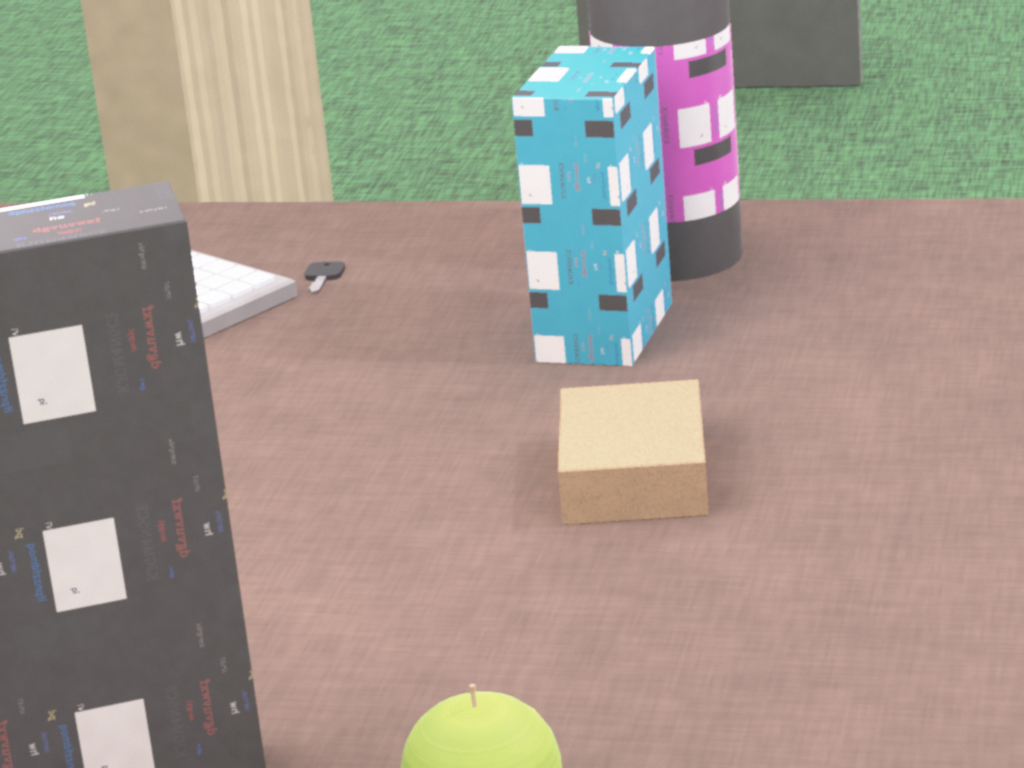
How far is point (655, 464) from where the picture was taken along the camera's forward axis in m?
1.41

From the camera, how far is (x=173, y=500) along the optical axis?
3.721 ft

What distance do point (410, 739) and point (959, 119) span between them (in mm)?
3685

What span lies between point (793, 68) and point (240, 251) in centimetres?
318.2

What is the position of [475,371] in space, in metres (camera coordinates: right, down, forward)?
(-0.022, -0.007, 1.617)

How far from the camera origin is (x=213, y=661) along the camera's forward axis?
1167mm

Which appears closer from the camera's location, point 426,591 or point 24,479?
point 24,479

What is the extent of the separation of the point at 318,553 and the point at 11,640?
299 mm

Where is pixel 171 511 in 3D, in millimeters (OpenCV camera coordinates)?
(-143, 53, 1136)

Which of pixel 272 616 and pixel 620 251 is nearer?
pixel 272 616

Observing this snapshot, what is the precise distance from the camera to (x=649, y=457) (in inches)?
55.67

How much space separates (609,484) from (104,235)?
1.336ft

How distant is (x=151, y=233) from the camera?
1.09 metres

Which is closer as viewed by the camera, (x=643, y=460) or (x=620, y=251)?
(x=643, y=460)

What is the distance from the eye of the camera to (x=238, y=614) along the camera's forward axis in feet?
3.81

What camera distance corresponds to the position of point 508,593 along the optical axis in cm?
135.9

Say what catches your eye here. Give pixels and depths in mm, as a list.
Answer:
- box (593,204): 1566 mm

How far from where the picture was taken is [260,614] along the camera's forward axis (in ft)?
4.47
